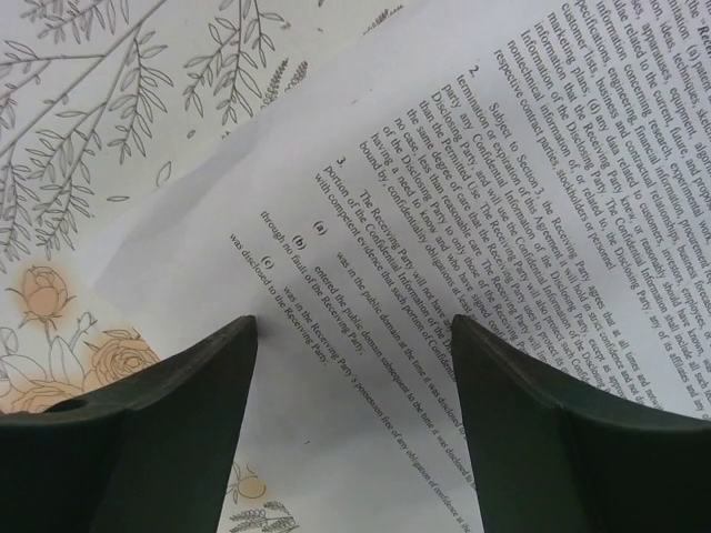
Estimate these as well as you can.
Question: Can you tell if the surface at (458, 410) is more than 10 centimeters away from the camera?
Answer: yes

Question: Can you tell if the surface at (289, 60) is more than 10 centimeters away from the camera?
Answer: yes

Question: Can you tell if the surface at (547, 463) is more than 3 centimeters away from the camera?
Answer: yes

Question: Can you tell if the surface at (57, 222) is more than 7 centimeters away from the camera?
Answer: yes

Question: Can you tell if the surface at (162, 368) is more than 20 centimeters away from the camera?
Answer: no

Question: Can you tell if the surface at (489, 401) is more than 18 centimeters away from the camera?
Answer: no

